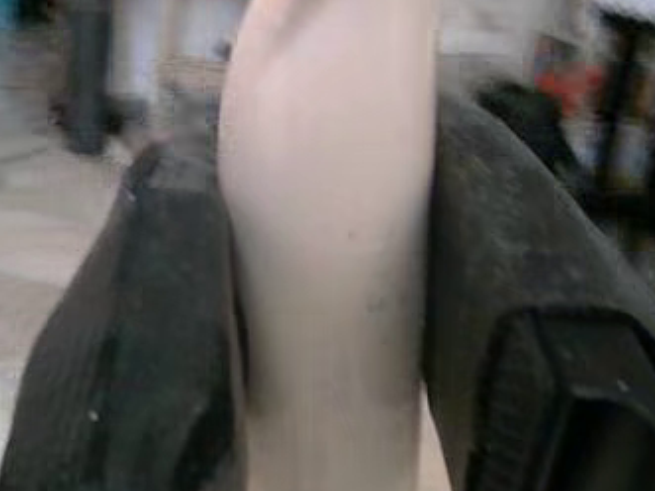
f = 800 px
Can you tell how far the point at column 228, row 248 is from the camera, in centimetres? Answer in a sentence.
The distance between the lens and the point at column 228, row 248 is 7.2 centimetres.
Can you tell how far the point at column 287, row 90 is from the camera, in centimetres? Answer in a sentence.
The distance between the lens and the point at column 287, row 90 is 7.0 centimetres.
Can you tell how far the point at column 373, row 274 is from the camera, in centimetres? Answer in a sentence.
The distance between the lens and the point at column 373, row 274 is 7.7 centimetres.
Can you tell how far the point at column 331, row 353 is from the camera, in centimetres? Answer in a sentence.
The distance between the lens and the point at column 331, row 353 is 8.1 centimetres.
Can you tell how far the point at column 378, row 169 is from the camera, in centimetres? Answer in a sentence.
The distance between the lens and the point at column 378, row 169 is 7.4 centimetres.
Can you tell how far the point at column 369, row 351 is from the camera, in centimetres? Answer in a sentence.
The distance between the lens and the point at column 369, row 351 is 8.2 centimetres.
